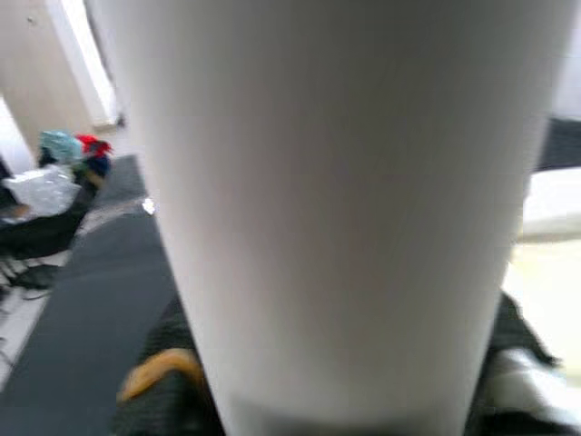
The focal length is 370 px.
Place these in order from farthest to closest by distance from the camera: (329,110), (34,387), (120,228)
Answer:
(120,228) → (34,387) → (329,110)

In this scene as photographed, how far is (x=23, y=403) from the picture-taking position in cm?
26.4

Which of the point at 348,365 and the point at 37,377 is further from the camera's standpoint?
the point at 37,377

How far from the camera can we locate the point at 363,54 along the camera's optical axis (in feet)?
0.152

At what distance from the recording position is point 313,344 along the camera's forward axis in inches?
2.44

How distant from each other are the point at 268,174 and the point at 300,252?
0.013 metres

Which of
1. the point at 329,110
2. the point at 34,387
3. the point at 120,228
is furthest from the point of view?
the point at 120,228

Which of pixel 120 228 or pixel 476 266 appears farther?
pixel 120 228

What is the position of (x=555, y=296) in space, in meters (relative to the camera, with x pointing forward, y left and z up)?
(0.278, -0.200, -0.064)

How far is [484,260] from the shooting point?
61 millimetres

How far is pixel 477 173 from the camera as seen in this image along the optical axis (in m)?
0.054

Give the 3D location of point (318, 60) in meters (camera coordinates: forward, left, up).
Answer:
(0.047, -0.003, 0.019)

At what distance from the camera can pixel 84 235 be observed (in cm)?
45.1

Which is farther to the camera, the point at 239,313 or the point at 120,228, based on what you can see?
the point at 120,228

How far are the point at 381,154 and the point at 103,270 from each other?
404 mm

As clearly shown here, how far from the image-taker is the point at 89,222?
1.569 feet

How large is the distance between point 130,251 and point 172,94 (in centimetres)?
40.2

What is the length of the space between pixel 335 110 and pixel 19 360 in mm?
366

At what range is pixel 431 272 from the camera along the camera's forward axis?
0.191ft

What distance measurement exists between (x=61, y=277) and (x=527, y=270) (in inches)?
17.69

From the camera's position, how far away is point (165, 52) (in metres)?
0.049

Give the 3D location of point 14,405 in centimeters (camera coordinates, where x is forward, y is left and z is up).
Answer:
(26.3, 20.1, -13.9)
